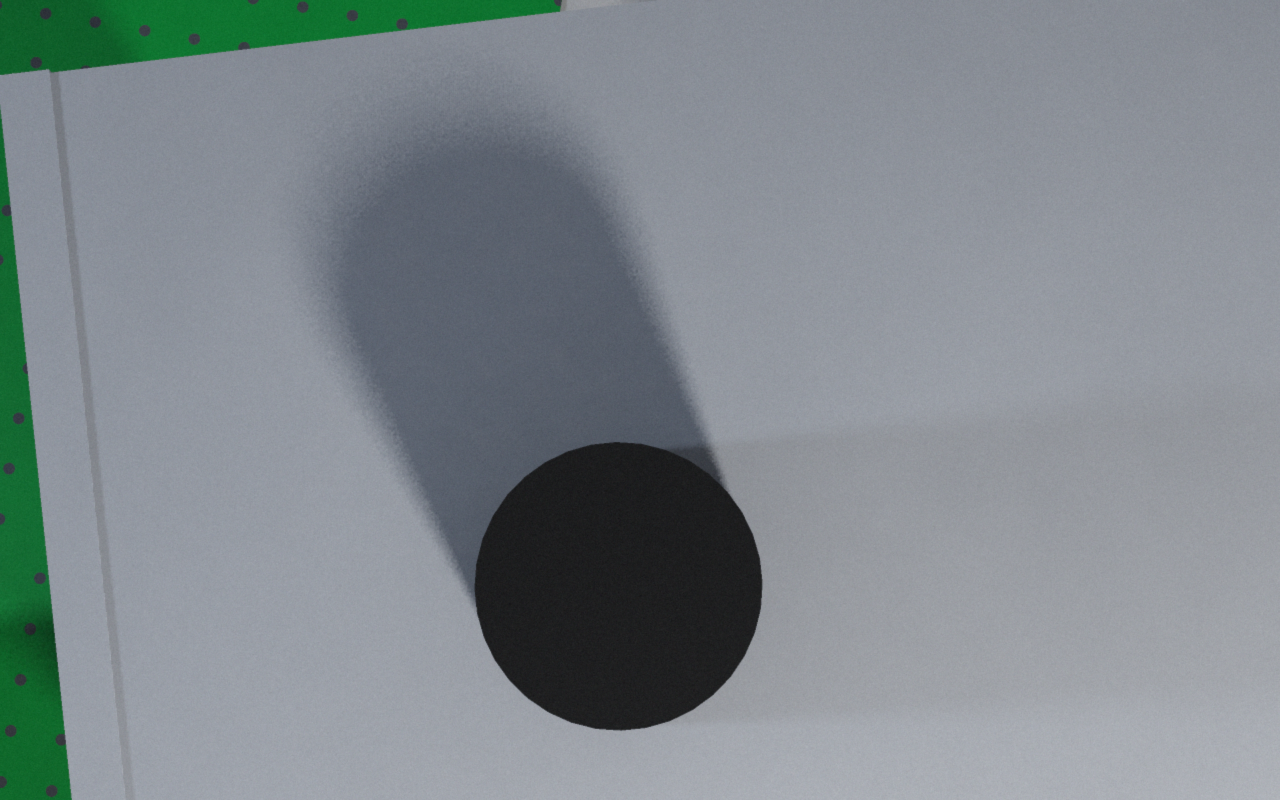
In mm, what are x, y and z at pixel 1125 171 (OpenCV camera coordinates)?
(84, -40, 510)

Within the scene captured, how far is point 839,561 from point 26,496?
0.38 metres

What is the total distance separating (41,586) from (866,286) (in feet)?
1.26

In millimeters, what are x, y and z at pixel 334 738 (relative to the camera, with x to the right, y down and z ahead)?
(-52, 58, 501)

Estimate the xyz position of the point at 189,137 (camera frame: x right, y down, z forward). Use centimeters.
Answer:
(-7.8, -4.5, 51.0)

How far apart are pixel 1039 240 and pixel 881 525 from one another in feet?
0.18

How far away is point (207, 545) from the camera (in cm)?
50.4

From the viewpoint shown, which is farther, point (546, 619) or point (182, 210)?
point (182, 210)

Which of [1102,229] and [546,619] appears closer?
[546,619]

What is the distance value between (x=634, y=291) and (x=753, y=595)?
0.208 feet

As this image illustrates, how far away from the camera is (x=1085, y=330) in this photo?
1.664ft

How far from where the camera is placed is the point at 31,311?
0.51 m

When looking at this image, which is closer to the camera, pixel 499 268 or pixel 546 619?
pixel 546 619

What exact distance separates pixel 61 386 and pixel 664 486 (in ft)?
0.36

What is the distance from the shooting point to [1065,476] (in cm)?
50.5

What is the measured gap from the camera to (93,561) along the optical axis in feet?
1.65

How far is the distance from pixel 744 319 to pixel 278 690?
10.2 cm

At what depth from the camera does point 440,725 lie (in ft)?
1.64

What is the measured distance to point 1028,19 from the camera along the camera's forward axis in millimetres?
512

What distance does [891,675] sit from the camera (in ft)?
1.65

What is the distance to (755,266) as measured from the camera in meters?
0.51
